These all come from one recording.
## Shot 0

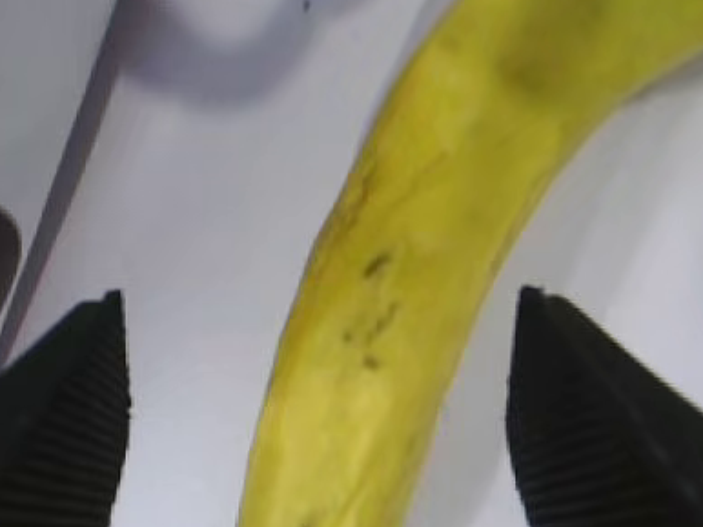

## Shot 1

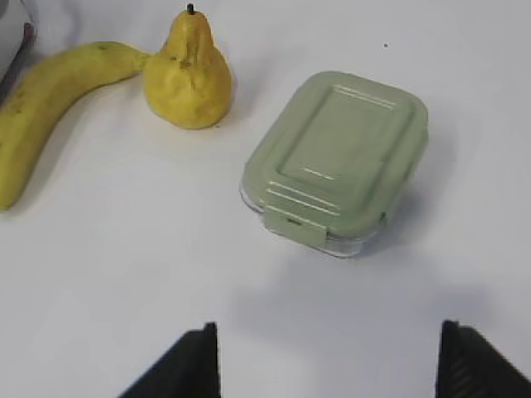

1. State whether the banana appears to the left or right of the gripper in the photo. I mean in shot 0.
Right.
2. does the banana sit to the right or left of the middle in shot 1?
Left.
